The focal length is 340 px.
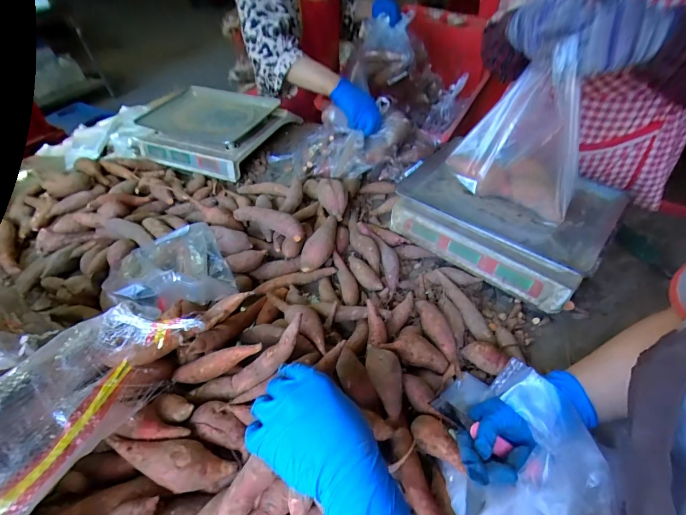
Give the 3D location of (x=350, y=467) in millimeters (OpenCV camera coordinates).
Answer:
(5, 155, 247)

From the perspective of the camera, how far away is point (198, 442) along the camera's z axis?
0.37 m

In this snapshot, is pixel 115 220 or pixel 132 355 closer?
pixel 132 355

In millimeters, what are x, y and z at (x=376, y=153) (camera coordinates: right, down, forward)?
(73, -227, 736)

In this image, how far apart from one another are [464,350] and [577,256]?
0.23 meters

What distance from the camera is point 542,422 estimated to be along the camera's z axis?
0.30 m

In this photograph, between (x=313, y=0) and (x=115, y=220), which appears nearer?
(x=115, y=220)

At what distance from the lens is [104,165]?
0.85 meters

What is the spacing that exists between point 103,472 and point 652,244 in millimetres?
940

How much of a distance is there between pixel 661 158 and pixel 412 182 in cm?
47.3

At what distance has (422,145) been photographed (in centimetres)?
82.0

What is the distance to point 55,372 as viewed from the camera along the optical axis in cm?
33.0

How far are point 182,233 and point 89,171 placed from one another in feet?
1.38

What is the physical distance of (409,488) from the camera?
0.36 meters

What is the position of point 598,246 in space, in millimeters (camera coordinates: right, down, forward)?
(391, -17, 514)

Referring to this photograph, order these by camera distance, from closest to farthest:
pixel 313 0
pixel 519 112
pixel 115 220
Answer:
pixel 519 112, pixel 115 220, pixel 313 0

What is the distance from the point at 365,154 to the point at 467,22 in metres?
0.82

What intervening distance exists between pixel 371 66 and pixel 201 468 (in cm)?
100.5

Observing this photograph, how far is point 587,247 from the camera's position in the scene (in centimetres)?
52.2

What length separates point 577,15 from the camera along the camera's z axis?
1.456 ft

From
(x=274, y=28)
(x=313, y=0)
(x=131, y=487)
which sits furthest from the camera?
(x=313, y=0)

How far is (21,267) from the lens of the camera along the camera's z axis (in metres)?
0.70

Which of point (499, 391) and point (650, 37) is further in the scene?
point (650, 37)
